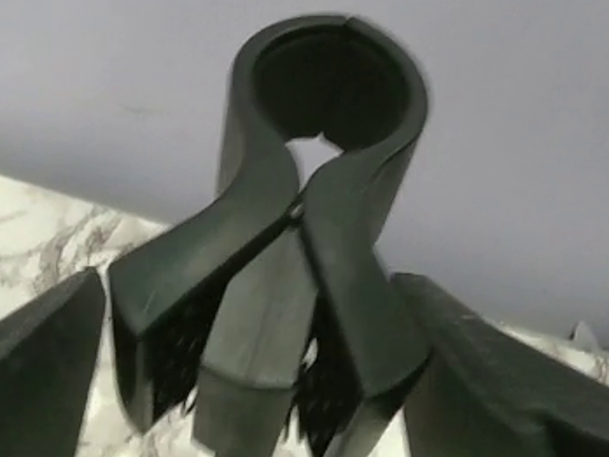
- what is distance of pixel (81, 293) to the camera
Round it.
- 0.13 m
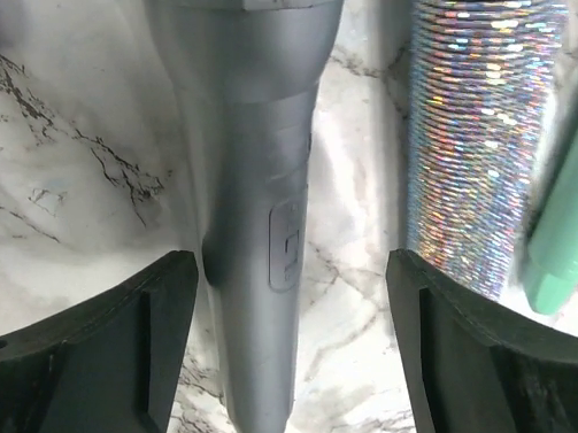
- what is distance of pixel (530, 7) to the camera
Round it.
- 0.10 m
